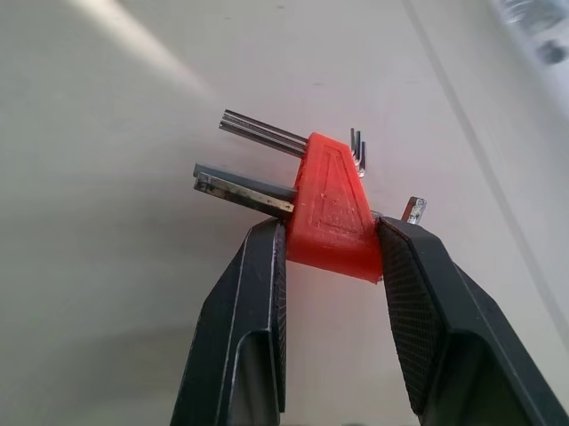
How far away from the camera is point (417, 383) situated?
6.8cm

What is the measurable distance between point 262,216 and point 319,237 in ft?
0.109

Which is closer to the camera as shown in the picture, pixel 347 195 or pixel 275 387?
pixel 275 387

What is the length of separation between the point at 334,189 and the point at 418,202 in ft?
0.121

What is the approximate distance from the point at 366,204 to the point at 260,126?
4.2cm

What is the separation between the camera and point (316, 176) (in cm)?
10.7

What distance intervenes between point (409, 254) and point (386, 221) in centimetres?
2.1

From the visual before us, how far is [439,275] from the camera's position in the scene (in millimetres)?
68

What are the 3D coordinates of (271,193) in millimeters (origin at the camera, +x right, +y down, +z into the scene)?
(-3, -6, 99)

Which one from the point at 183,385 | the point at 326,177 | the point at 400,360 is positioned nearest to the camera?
the point at 183,385

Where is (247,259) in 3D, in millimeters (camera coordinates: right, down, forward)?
(-7, 10, 76)

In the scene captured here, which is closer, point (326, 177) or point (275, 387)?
point (275, 387)

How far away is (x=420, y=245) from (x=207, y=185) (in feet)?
0.171

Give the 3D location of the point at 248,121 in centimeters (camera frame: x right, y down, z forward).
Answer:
(-1.0, -3.0, 11.3)

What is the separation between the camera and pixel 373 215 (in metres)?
0.105

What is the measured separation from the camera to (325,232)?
0.302 feet

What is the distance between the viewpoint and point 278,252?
7.9 centimetres

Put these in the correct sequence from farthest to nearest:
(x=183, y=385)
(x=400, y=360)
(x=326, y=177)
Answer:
(x=326, y=177), (x=400, y=360), (x=183, y=385)

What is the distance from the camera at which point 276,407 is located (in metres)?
0.067

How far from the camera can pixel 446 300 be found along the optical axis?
0.063 m

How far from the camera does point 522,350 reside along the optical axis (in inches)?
2.37
